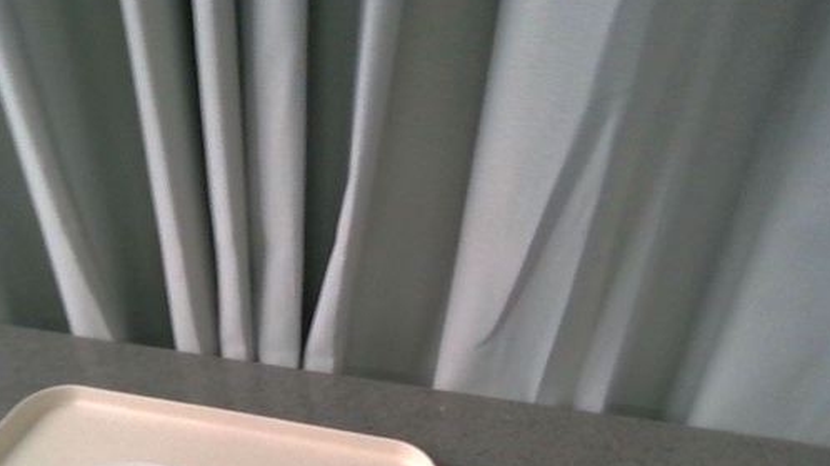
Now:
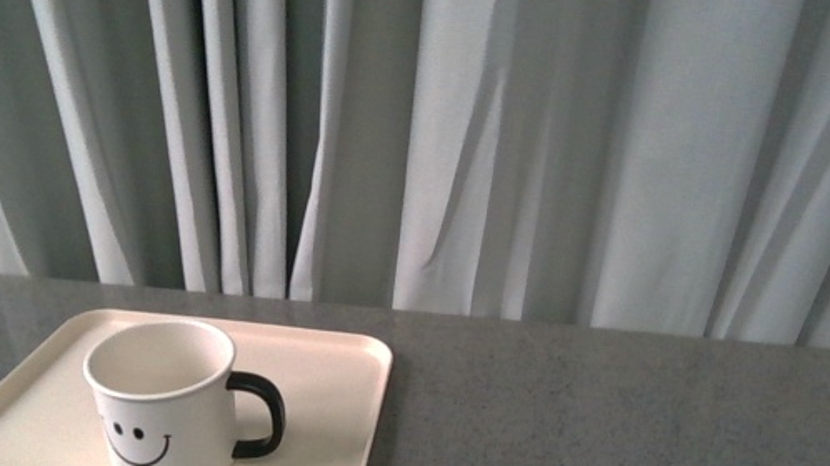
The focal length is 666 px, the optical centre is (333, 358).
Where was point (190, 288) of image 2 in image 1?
[181, 348]
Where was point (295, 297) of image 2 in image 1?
[312, 366]
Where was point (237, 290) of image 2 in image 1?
[239, 354]
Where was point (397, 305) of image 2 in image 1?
[441, 384]
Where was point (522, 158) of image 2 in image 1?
[627, 218]
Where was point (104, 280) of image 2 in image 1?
[76, 331]
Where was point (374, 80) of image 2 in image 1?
[426, 104]
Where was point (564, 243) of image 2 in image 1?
[666, 321]
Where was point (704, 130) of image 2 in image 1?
out of view
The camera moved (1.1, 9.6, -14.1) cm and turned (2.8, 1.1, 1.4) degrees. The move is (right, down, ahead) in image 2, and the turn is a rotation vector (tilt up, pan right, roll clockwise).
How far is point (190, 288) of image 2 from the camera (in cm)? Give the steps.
Match in image 1: (181, 348)
Lens distortion: small
With the camera's turn undone = (181, 348) rotated by (-2.8, -1.1, -1.4) degrees = (168, 384)
Parallax in y = 384 - 288 = 96 px
Pixels from centre = 384 - 358 = 26 px
Depth = (focal length · move down - pixels from centre · move ahead) / parallax = (666 · 9.6 - 26 · (-14.1)) / 96 = (6393.6 - (-366.6)) / 96 = 6760.2 / 96 = 70.4 cm
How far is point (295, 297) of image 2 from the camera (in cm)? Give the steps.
Match in image 1: (312, 366)
Lens distortion: small
With the camera's turn undone = (312, 366) rotated by (-2.8, -1.1, -1.4) degrees = (300, 399)
Parallax in y = 399 - 297 = 102 px
Pixels from centre = 399 - 358 = 41 px
Depth = (focal length · move down - pixels from centre · move ahead) / parallax = (666 · 9.6 - 41 · (-14.1)) / 102 = (6393.6 - (-578.1)) / 102 = 6971.7 / 102 = 68.3 cm
